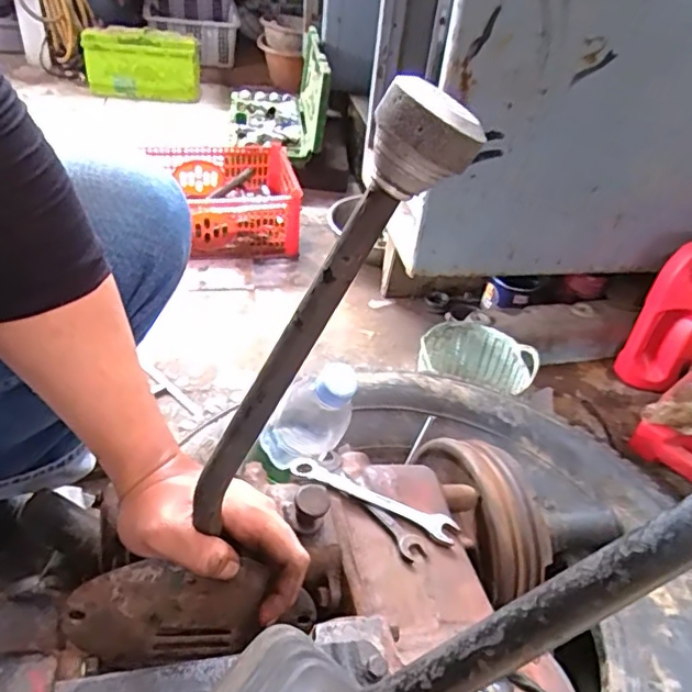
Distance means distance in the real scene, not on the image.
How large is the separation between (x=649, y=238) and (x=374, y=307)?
0.50 meters

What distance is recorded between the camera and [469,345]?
104.3 centimetres

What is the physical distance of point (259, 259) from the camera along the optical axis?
1.31 meters

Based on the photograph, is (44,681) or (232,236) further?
(232,236)

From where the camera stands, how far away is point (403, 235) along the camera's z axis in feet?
3.39

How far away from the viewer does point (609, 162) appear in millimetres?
920

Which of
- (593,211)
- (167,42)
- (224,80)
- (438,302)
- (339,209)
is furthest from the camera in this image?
(224,80)

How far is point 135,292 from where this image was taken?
0.45 m

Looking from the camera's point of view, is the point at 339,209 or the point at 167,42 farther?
the point at 167,42

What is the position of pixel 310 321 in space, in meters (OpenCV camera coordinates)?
(-0.016, -0.011, 0.271)

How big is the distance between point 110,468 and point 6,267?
0.14 metres

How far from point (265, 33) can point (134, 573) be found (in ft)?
6.20

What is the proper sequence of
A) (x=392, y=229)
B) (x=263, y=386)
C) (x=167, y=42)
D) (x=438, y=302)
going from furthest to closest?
1. (x=167, y=42)
2. (x=438, y=302)
3. (x=392, y=229)
4. (x=263, y=386)

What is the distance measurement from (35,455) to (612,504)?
2.029 feet

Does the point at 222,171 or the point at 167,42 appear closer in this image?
the point at 222,171

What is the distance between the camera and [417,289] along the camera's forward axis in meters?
1.29

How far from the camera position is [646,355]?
1059 mm

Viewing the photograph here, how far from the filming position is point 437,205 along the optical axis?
3.090 ft

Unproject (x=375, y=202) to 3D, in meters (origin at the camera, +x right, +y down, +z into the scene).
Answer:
(0.011, -0.056, 0.241)

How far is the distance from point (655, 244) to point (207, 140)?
118.6 centimetres

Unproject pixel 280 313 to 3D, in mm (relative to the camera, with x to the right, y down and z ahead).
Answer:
(-126, -63, 1184)

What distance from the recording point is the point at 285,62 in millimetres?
1900

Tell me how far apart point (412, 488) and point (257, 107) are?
4.414 ft
